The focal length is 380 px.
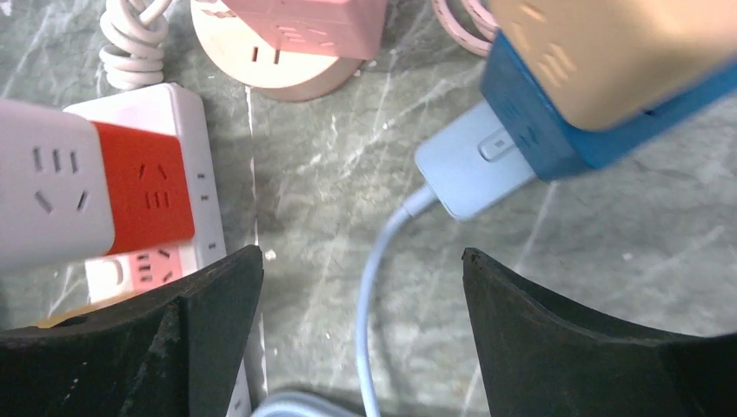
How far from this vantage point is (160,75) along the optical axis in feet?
0.756

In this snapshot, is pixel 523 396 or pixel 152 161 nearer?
pixel 523 396

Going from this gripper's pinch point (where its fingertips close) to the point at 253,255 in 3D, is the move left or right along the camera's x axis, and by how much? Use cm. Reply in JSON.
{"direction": "left", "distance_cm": 3.9}

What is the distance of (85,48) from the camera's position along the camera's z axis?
253 millimetres

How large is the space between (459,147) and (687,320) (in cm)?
15.0

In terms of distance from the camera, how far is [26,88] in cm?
26.3

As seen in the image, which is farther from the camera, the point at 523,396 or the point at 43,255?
the point at 43,255

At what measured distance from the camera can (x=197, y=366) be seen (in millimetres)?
97

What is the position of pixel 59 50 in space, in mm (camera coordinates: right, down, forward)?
(-217, -107, 257)

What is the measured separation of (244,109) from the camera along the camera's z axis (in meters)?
0.234

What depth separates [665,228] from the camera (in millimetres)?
195

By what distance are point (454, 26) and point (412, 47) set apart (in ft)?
0.093

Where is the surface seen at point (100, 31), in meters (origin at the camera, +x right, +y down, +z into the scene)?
(-0.185, -0.118, 0.250)

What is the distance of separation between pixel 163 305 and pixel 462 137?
14.7 cm

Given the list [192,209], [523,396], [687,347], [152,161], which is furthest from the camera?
[192,209]

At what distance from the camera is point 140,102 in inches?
8.31

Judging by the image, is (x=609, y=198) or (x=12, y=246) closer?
(x=12, y=246)

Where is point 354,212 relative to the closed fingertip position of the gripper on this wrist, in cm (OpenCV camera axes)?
(-0.7, -1.5, 7.5)

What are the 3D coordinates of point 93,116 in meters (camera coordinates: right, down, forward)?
(-0.163, -0.052, 0.216)

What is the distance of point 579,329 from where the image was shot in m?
0.069

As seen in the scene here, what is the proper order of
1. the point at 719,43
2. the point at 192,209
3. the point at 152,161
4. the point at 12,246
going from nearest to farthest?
the point at 719,43
the point at 12,246
the point at 152,161
the point at 192,209

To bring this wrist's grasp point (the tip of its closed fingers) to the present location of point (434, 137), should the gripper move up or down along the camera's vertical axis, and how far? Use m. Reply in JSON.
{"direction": "up", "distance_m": 0.053}

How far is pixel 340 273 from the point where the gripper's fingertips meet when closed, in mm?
82

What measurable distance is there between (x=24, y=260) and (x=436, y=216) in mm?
176

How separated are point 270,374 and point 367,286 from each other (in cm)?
8.9

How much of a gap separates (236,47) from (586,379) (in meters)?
0.211

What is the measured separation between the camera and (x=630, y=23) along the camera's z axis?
0.233 ft
